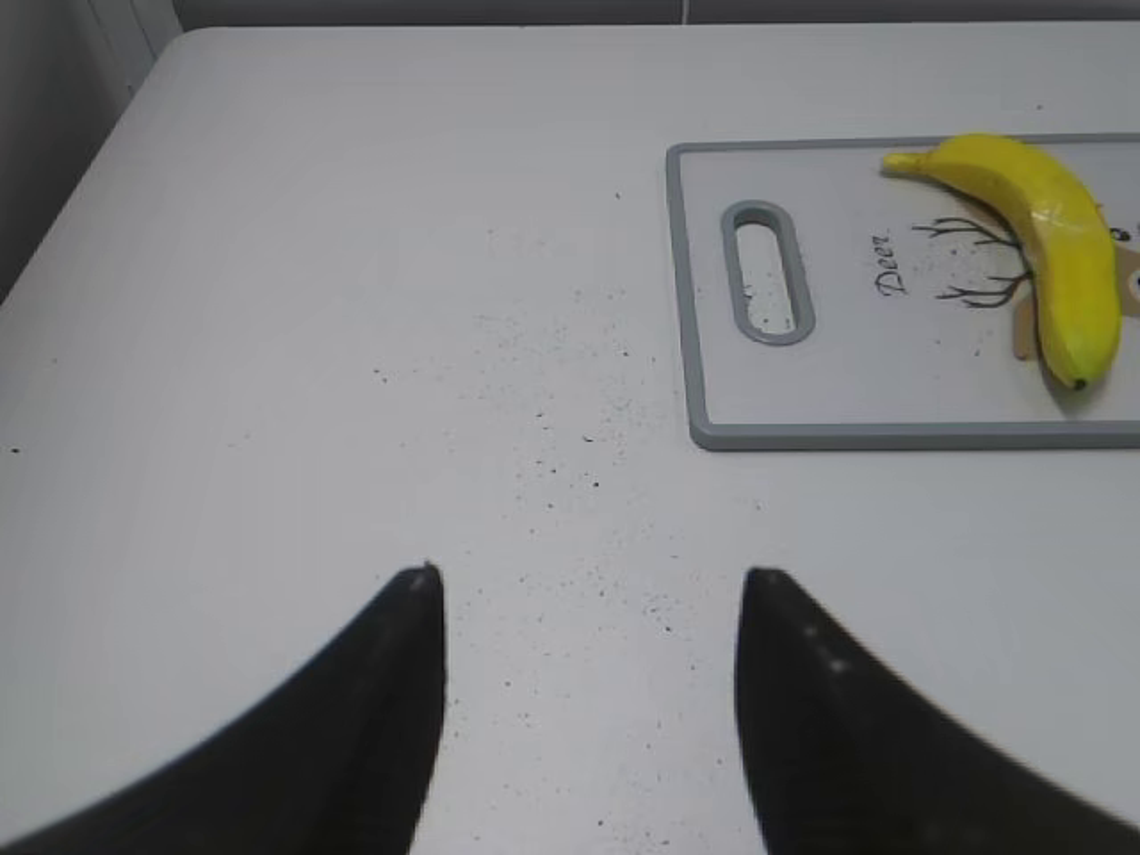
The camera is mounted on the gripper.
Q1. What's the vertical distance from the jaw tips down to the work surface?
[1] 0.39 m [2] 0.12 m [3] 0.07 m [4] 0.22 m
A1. [4]

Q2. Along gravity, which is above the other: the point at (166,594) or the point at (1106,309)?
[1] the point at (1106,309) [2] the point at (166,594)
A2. [1]

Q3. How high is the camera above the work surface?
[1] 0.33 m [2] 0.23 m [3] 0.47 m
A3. [1]

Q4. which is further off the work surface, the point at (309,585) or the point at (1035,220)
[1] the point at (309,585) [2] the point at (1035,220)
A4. [2]

